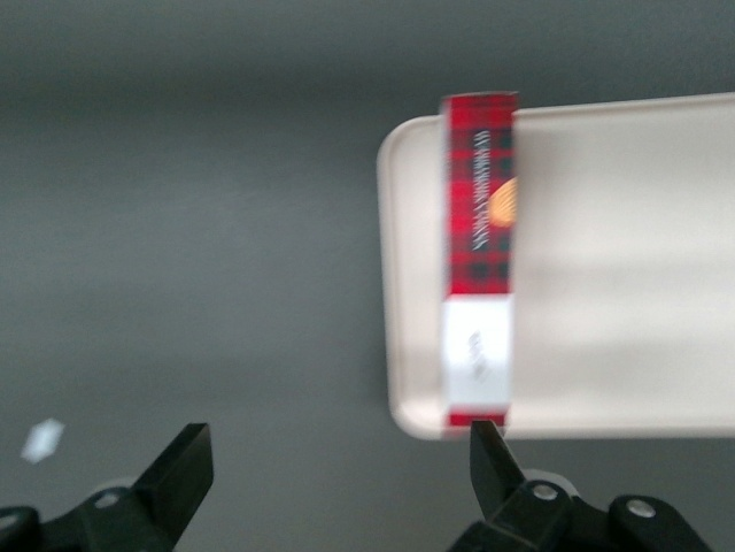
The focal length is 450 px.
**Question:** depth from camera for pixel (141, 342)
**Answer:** 414 millimetres, roughly.

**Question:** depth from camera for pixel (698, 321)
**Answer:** 361 millimetres, roughly.

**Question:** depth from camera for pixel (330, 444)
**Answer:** 410 millimetres, roughly.

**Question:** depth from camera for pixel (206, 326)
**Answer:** 406 millimetres, roughly.

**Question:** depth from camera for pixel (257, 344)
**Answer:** 403 millimetres, roughly.

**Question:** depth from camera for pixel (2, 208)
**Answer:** 408 millimetres, roughly.

